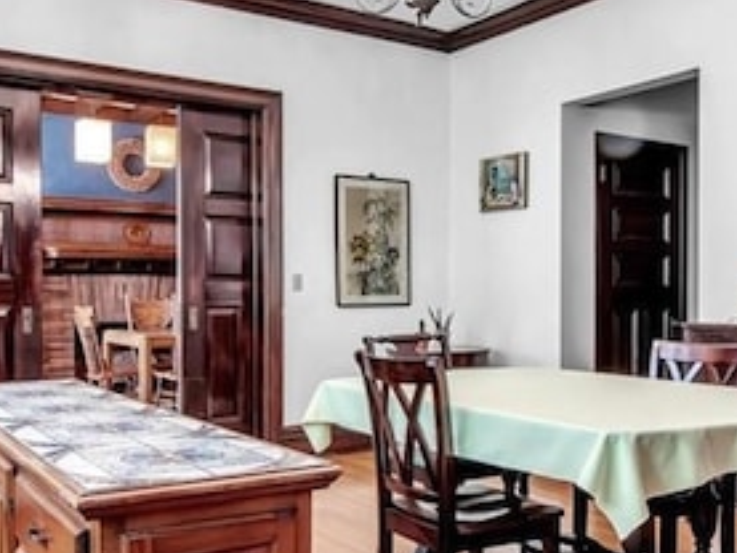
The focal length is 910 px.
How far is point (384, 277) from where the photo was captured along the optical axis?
6367mm

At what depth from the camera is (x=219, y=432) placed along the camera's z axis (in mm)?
1990

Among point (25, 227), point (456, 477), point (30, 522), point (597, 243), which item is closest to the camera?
point (30, 522)

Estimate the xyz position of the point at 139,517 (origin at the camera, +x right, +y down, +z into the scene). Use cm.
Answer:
(-37, 39, 144)

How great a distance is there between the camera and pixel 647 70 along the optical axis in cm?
523

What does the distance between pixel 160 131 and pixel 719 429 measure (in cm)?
629

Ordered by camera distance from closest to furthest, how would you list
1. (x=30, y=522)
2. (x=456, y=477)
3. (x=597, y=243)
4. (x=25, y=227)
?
1. (x=30, y=522)
2. (x=456, y=477)
3. (x=25, y=227)
4. (x=597, y=243)

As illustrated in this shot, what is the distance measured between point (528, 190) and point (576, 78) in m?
0.78

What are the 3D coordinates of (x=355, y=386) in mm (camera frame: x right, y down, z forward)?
(-44, 392, 3170)

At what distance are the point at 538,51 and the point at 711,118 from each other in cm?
149

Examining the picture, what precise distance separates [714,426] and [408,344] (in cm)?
220

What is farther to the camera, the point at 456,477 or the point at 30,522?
the point at 456,477

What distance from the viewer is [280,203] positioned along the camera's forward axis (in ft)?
19.5

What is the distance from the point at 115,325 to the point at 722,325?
6035mm

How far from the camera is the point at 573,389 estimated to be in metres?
3.00

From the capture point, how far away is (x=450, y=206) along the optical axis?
6.70 m

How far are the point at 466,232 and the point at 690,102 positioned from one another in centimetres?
179

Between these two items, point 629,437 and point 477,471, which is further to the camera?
point 477,471

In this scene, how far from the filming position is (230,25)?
5.78m

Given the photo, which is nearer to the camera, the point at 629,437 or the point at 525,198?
the point at 629,437

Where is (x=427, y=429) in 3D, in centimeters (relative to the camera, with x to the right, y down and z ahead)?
(18, 47, 275)

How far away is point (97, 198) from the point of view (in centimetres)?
900

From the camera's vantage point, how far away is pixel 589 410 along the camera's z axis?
2.45 meters
